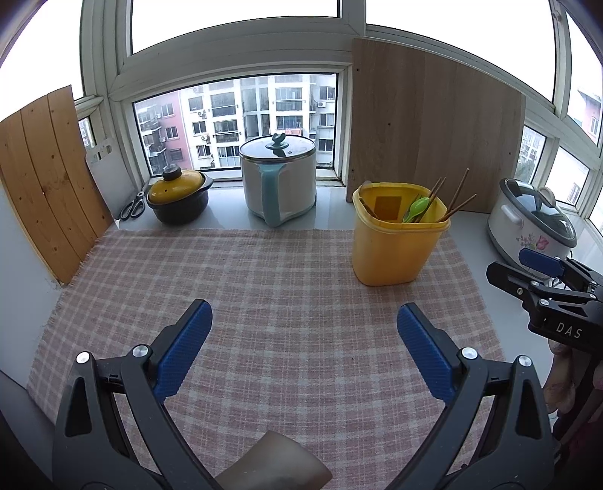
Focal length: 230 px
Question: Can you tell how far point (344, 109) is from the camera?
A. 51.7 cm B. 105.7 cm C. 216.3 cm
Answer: A

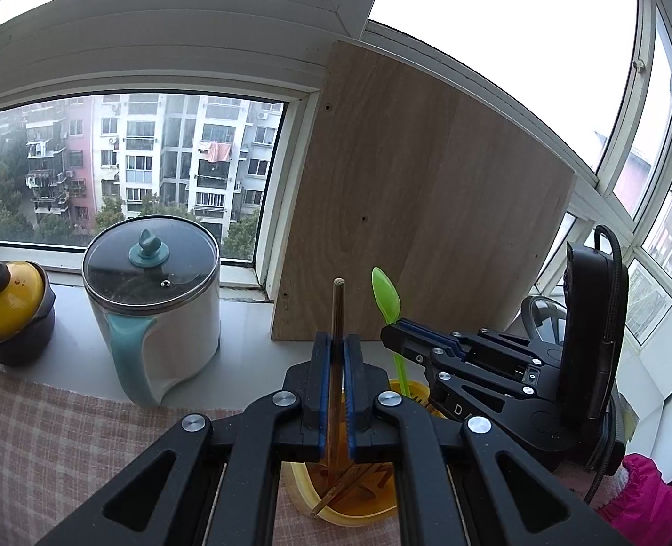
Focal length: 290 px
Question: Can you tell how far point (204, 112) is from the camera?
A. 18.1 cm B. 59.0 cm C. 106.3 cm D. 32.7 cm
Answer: D

